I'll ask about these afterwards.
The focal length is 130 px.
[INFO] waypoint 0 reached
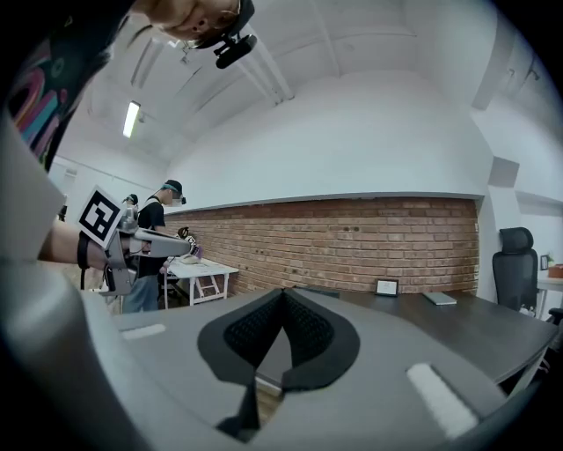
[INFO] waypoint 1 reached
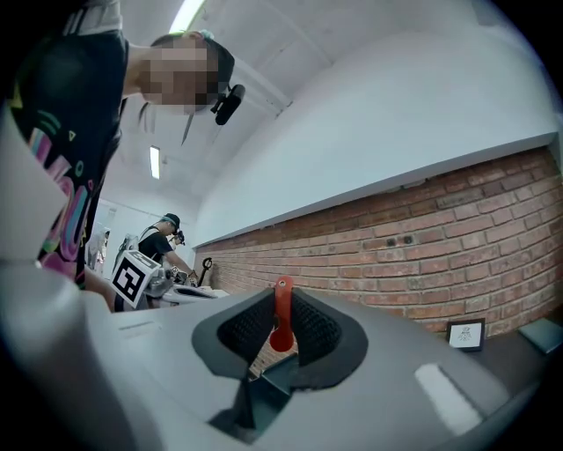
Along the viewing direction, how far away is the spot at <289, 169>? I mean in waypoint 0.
105.1 centimetres.
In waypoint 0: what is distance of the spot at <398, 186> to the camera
67.0 centimetres.
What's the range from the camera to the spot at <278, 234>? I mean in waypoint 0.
113.9 centimetres.
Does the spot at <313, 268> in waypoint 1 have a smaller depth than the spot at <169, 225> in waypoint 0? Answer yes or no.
Yes.
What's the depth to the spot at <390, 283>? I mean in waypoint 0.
67.4 centimetres.
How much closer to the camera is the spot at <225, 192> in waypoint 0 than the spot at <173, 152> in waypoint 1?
63.8 centimetres.
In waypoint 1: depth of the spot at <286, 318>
9.4 centimetres.
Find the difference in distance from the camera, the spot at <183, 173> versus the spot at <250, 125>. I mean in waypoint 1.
97.4 centimetres.
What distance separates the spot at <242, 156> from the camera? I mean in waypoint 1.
176.5 centimetres.
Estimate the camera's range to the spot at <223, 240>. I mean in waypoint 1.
180.7 centimetres.
